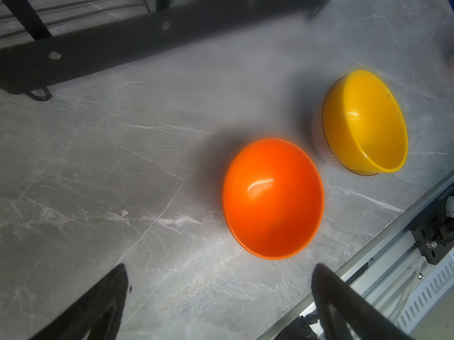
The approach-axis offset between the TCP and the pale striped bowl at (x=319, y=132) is 6 inches.
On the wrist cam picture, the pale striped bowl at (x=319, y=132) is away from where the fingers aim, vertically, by 1 inch up.
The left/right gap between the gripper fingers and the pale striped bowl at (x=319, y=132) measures 4 inches right.
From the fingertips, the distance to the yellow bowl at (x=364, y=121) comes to 10 inches.
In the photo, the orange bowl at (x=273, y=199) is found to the right of the gripper.
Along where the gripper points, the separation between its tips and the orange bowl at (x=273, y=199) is 5 inches.
